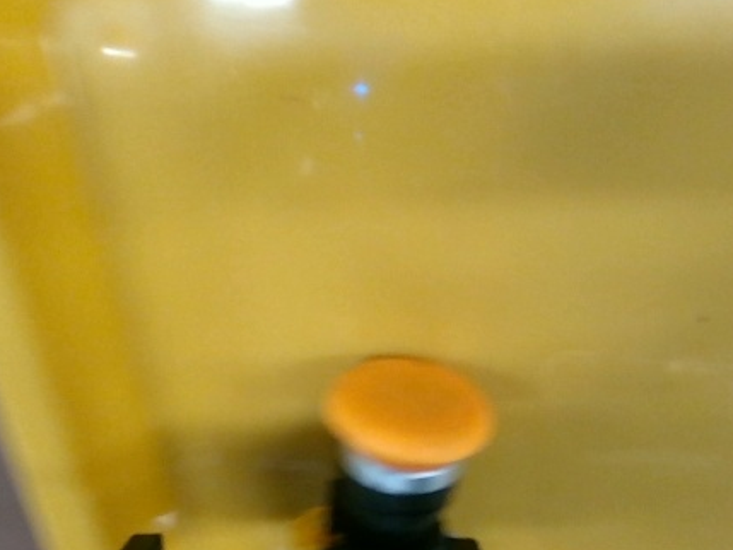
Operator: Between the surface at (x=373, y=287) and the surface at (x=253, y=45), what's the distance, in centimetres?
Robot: 6.1
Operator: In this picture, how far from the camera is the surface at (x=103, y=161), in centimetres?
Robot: 15.4
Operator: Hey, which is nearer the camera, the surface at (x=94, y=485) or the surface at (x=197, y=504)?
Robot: surface at (x=94, y=485)
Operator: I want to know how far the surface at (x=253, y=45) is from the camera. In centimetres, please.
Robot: 14.6
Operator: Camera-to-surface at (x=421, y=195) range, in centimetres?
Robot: 15.6
